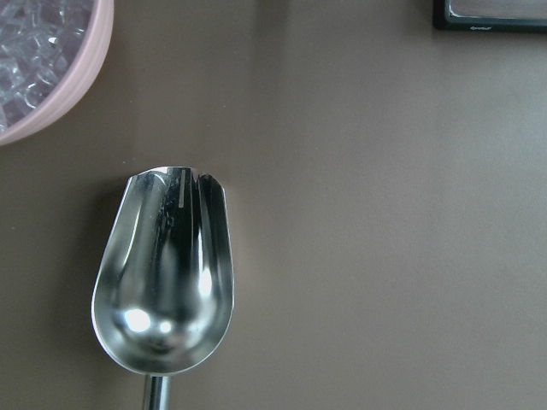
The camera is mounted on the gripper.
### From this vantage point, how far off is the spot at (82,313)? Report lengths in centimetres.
Close to 31.6 centimetres.

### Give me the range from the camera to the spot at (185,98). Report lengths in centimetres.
Its depth is about 31.1 centimetres.

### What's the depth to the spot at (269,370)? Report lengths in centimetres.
It's about 33.0 centimetres away.

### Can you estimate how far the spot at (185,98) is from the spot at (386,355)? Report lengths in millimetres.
Estimated: 270 millimetres.

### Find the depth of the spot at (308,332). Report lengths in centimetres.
About 33.1 centimetres from the camera.

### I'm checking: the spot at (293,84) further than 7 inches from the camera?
Yes

